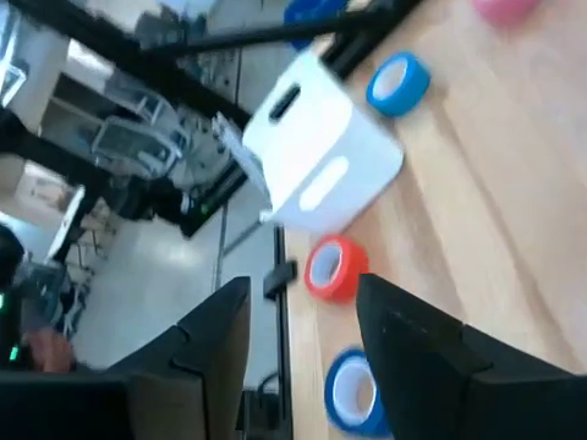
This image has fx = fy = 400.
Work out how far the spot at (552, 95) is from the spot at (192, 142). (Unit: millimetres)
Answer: approximately 3544mm
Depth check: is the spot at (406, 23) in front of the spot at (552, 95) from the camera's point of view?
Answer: nope
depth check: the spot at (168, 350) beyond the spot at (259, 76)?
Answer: nope
